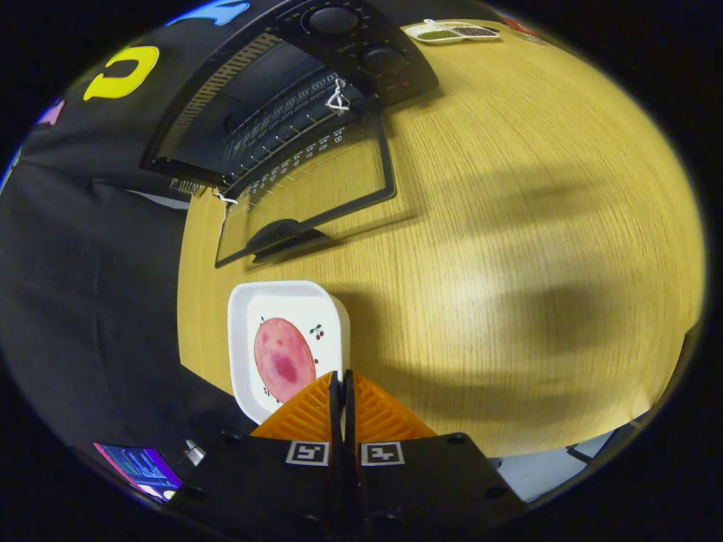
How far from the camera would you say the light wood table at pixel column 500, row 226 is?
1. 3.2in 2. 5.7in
2

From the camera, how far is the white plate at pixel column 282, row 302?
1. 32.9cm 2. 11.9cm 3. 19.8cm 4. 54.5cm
3

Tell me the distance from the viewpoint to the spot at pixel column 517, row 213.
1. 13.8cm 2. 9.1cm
1

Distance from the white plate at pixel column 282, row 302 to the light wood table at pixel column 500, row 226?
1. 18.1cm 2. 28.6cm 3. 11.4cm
1

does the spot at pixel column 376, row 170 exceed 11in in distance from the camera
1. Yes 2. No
2

